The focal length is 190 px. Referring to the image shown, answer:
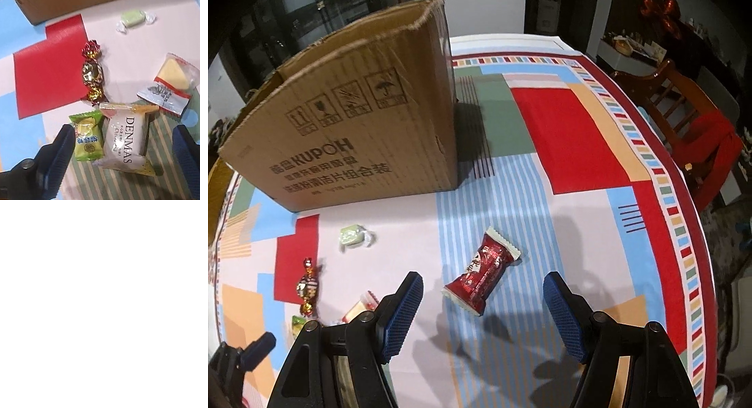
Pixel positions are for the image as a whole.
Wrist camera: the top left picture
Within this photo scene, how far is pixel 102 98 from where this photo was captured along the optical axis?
0.17 meters

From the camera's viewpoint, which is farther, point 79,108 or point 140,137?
point 79,108

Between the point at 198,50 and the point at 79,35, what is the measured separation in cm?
13.5

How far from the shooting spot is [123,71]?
0.598ft

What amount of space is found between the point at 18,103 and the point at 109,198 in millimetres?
137

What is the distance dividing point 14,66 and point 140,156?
177mm

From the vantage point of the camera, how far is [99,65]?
0.604ft

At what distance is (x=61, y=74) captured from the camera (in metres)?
0.20

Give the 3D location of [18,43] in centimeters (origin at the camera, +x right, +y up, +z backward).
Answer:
(-10.8, 7.0, -22.0)

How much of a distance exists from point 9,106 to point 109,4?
17.1 cm

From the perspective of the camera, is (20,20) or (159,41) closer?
(159,41)

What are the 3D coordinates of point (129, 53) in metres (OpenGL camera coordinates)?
(0.030, 0.049, -0.187)

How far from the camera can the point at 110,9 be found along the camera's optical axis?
20.6 centimetres

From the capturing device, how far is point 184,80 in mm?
158

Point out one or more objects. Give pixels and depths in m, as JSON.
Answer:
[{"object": "pale green wrapped sweet", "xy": [134, 18], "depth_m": 0.189}, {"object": "green candy packet", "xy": [87, 137], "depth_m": 0.157}, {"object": "yellow wedge", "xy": [173, 82], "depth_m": 0.159}, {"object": "gold-and-red twisted candy", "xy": [92, 73], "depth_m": 0.168}]

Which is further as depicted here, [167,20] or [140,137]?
[167,20]

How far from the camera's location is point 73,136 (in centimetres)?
11.7

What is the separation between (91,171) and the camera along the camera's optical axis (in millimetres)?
162
